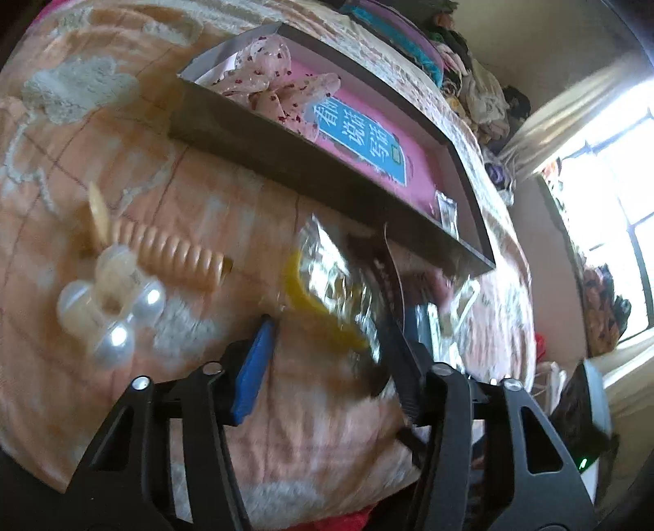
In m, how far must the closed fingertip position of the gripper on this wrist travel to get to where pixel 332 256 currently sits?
0.037

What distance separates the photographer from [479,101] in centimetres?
121.1

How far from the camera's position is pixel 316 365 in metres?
0.125

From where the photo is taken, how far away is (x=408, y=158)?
0.878 feet

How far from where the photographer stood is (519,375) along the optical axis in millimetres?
306

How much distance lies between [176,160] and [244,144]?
0.040 metres

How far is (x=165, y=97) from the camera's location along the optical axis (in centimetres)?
11.8

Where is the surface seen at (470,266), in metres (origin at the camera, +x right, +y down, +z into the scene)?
(0.135, 0.006, 0.210)

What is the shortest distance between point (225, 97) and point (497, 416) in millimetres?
171

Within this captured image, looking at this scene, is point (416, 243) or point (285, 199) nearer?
point (285, 199)

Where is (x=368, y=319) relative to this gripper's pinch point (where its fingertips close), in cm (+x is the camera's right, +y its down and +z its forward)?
(2.4, -0.2, 0.6)

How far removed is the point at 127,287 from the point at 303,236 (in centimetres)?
8.7

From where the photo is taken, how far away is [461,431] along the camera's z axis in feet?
0.160

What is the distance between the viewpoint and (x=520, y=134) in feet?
4.160

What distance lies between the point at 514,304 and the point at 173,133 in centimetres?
51.0

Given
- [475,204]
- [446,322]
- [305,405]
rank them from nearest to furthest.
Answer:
[305,405]
[446,322]
[475,204]

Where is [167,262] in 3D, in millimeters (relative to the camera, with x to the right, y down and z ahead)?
(-66, 1, 91)

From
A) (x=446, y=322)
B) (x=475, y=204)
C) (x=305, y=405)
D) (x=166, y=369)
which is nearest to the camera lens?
(x=166, y=369)

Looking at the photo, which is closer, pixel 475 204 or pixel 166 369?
pixel 166 369

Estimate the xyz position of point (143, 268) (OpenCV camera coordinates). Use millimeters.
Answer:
(-78, 4, 88)

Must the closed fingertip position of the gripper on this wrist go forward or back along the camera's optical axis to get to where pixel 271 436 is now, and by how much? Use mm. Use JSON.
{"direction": "back", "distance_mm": 31}

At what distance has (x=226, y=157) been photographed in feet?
0.425

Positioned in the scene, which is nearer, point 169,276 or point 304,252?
point 169,276

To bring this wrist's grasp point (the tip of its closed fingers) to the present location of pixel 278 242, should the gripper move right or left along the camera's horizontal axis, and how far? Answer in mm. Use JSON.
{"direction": "left", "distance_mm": 26}

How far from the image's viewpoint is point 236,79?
5.03 inches

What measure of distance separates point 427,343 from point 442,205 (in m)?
0.154

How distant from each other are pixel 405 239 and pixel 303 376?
0.406 feet
